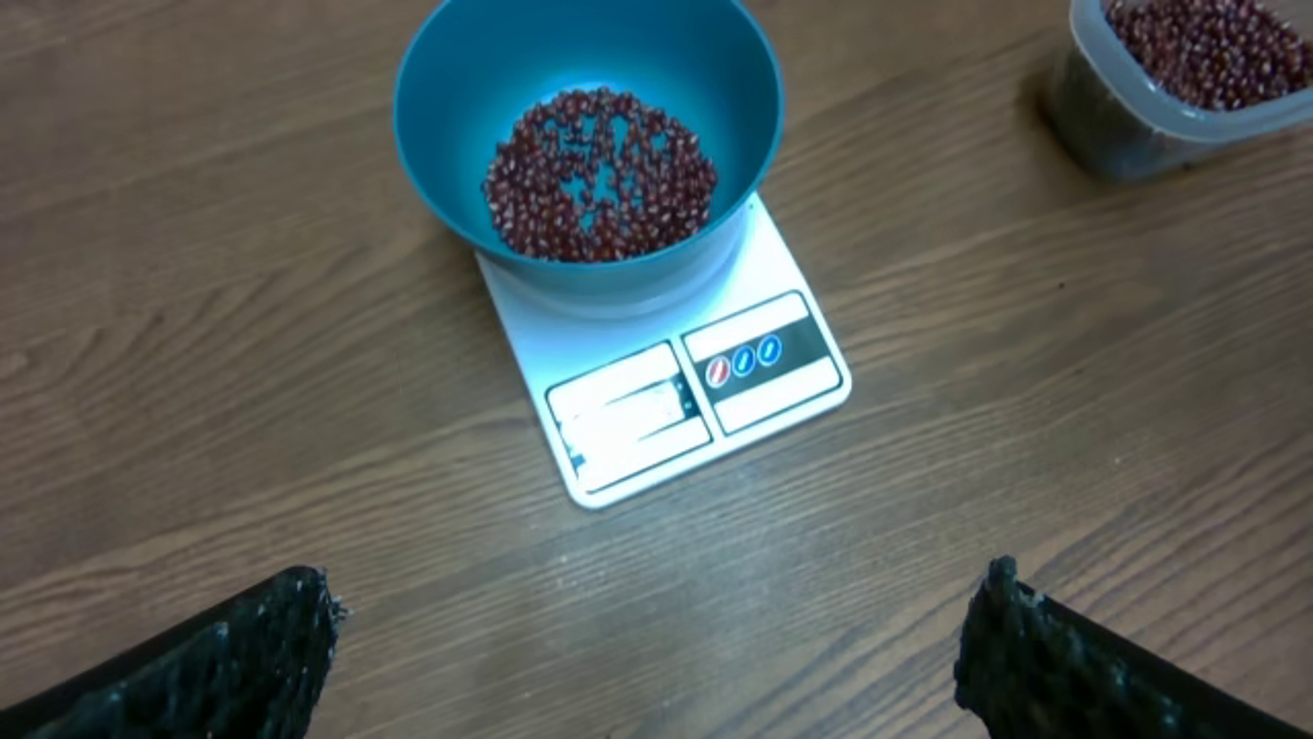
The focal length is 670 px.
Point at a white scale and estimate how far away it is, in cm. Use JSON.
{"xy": [682, 372], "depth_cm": 33.1}
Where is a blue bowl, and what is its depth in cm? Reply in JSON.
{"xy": [503, 52], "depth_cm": 32.4}
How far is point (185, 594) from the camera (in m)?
0.312
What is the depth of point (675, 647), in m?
0.309
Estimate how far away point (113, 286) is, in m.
0.362
